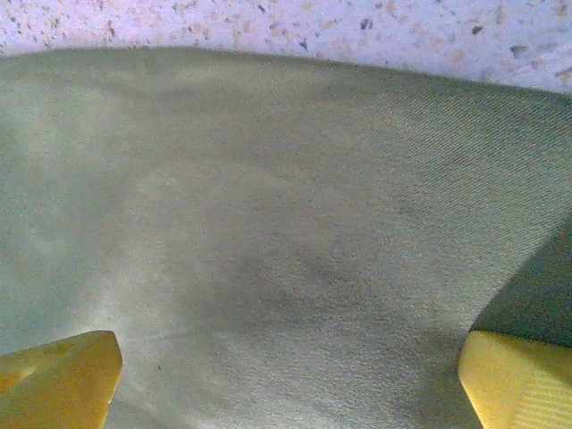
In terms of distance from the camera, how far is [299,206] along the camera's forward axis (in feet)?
0.36

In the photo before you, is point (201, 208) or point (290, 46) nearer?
point (290, 46)

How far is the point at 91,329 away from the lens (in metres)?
0.18

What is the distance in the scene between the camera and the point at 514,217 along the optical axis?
8.3 centimetres

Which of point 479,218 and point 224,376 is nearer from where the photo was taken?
point 479,218

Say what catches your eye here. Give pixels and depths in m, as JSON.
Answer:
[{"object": "olive cloth", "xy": [286, 224], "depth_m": 0.113}]

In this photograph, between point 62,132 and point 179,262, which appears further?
point 62,132

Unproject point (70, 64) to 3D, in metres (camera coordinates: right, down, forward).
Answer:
(-0.094, -0.067, 0.150)

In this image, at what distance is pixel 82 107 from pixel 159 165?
5.1 cm

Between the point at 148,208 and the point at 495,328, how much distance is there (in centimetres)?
12.6

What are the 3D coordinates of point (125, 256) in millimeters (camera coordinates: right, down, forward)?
(-71, 17, 153)

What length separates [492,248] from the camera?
86mm

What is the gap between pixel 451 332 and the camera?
0.09 meters

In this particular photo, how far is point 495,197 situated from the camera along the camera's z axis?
84 mm

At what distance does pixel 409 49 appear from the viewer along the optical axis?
8.8 cm

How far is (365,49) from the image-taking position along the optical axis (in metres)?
0.09

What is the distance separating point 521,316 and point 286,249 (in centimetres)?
6.6

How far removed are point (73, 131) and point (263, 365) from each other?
0.13 meters
